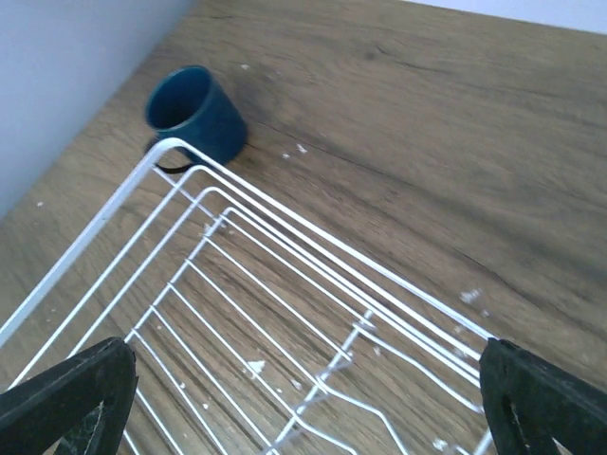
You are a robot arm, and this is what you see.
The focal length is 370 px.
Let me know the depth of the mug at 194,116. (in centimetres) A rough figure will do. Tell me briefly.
The estimated depth of the mug at 194,116 from the camera is 38 cm.
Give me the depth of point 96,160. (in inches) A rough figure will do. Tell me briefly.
Along the camera's viewing axis, point 96,160 is 22 in out.
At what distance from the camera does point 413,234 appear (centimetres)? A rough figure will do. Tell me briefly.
Along the camera's viewing axis, point 413,234 is 33 cm out.
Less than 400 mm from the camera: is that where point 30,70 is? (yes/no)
No.
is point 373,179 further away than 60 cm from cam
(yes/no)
No.
